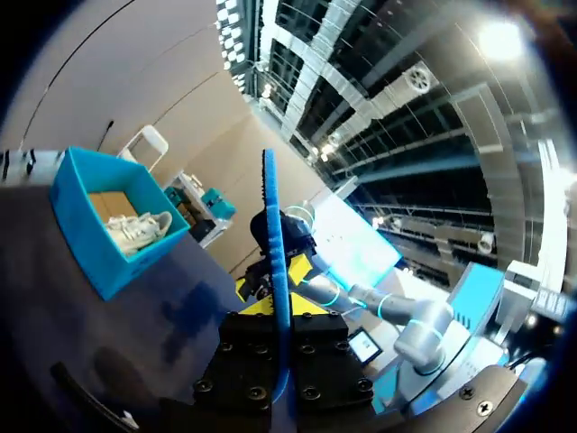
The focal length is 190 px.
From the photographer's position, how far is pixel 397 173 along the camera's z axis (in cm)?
446.8

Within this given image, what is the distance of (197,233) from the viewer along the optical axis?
5.953ft

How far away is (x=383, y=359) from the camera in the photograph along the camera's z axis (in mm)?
1961

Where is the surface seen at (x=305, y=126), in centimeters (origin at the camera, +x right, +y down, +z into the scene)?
(67.8, -345.3, 635.8)

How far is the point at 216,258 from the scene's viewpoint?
2.280 metres

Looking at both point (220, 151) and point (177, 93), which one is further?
point (220, 151)

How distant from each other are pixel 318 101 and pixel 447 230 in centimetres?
552.7

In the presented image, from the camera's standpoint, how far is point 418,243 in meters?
5.708

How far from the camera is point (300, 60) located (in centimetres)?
378.7

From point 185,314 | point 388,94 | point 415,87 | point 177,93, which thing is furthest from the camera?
point 388,94

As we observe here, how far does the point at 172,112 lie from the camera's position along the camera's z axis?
168.3cm

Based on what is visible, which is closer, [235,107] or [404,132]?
[235,107]

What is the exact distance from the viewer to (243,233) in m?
2.308

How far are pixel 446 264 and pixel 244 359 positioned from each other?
7616mm

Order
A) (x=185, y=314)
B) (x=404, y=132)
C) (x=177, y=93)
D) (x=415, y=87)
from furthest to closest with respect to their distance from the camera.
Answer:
(x=404, y=132), (x=415, y=87), (x=177, y=93), (x=185, y=314)

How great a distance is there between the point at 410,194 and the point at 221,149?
5344 mm

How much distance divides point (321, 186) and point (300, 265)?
220.2 centimetres

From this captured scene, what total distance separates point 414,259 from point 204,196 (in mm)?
6875

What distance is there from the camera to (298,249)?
0.312 m

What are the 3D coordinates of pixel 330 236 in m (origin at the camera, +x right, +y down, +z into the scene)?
(0.462, 0.164, 1.975)

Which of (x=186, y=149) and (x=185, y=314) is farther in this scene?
(x=186, y=149)

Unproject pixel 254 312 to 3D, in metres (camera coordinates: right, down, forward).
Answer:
(-0.017, 0.048, 0.092)

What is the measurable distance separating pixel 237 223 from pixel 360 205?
5791 millimetres
